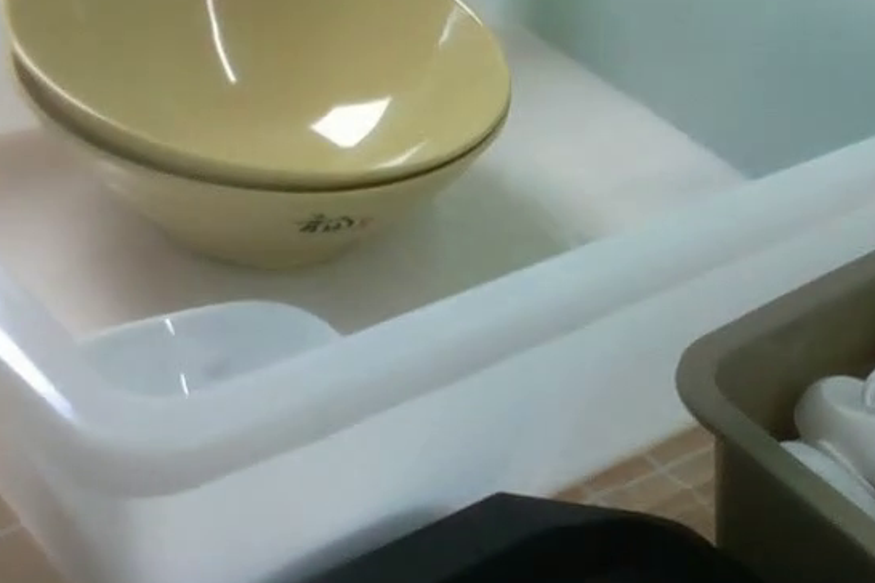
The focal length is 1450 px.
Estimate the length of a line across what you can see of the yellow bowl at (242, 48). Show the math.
Actual span ~ 21.5 cm
Edge pixels: (11, 35), (506, 68)
Span in pixels = sqrt((506 - 11)**2 + (68 - 35)**2) = 496 px
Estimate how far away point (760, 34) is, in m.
0.798
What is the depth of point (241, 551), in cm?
46.2
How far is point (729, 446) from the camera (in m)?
0.508
